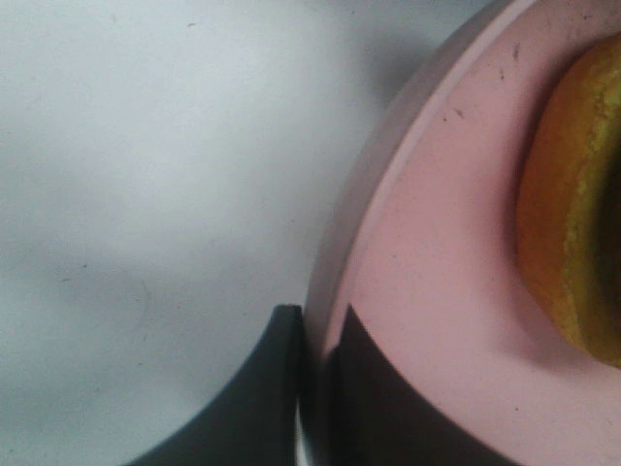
far object the spot at pixel (52, 111) vs the spot at pixel (374, 71) ... the spot at pixel (374, 71)
the spot at pixel (67, 273) camera range ... 178 mm
the spot at pixel (203, 171) to the spot at pixel (67, 273) dist ... 61 mm
distance to the spot at pixel (265, 81) minus distance to the spot at pixel (519, 201) ... 61 mm
3D distance between the spot at pixel (374, 71) and the spot at pixel (265, 81) ... 52 mm
point-to-point distance the spot at pixel (128, 315)–the spot at pixel (52, 111) ... 83 mm
